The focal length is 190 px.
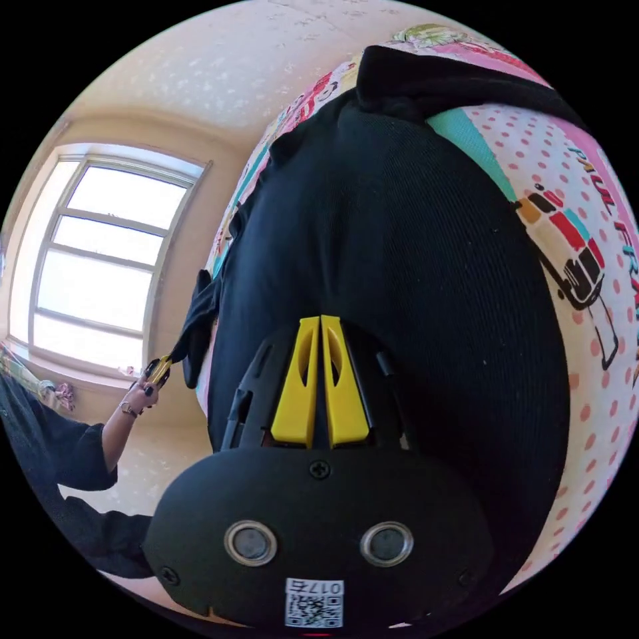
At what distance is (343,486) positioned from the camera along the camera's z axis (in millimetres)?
40

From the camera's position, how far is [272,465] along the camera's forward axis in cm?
4.5

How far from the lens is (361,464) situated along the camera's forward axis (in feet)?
0.148

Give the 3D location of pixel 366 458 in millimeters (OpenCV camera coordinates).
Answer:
(14, 39, 46)

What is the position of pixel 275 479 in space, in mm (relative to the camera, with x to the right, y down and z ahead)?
(-12, 43, 41)

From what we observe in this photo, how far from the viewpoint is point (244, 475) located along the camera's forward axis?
41 millimetres

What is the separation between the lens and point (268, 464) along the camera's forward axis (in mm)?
45

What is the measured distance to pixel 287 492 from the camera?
0.039 metres

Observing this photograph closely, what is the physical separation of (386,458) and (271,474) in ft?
0.113

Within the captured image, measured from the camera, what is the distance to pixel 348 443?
0.193ft

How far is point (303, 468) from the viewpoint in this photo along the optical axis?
0.146ft

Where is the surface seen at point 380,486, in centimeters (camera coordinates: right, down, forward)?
(1.7, 4.5, 3.9)

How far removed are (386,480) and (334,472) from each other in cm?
1.5

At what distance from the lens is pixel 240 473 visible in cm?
4.2
